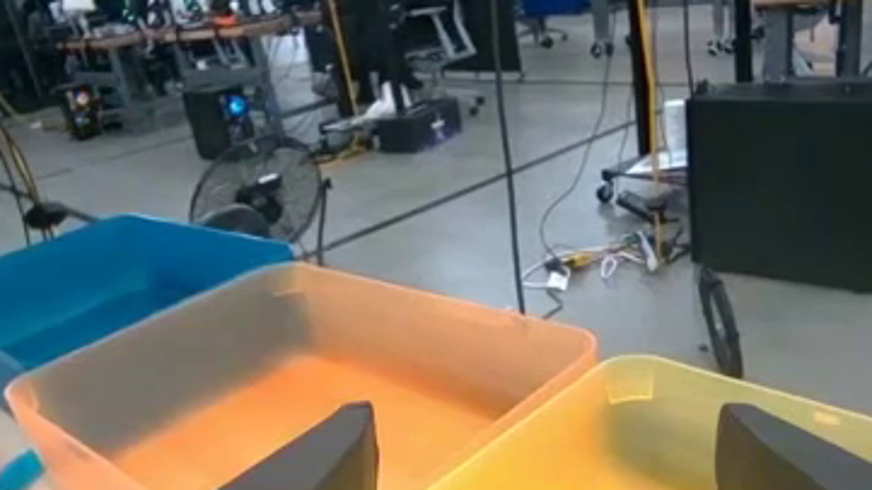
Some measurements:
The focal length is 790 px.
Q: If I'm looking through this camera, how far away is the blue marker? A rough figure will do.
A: 0.43 m
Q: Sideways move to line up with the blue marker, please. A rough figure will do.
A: Left 0.27 m
